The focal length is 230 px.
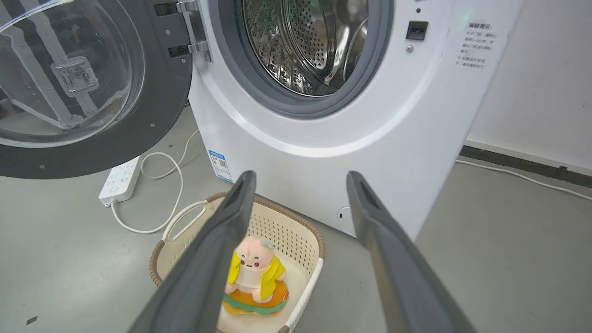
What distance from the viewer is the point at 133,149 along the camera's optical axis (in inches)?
19.19

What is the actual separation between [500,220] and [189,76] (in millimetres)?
877

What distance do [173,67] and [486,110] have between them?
89.9 cm

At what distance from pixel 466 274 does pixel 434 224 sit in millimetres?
143

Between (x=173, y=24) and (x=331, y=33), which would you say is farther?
(x=331, y=33)

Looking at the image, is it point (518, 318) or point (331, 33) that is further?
point (331, 33)

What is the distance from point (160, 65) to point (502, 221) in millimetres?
923

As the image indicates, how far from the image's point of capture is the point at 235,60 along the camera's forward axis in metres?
0.466

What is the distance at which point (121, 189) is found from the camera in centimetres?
74.6

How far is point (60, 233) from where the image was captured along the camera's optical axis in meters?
0.651

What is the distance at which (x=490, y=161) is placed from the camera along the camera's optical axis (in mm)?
775

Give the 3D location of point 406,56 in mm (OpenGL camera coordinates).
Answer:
(150, 144, -301)

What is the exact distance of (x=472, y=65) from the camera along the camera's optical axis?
0.831 ft

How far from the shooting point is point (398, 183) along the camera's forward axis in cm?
39.9

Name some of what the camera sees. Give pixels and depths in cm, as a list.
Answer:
- washing machine door (157, 115): 47.9 cm

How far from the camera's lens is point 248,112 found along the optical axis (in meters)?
0.528

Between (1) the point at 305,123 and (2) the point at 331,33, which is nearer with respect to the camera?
(1) the point at 305,123

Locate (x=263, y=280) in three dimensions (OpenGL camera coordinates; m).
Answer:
(-0.057, -0.212, -0.410)
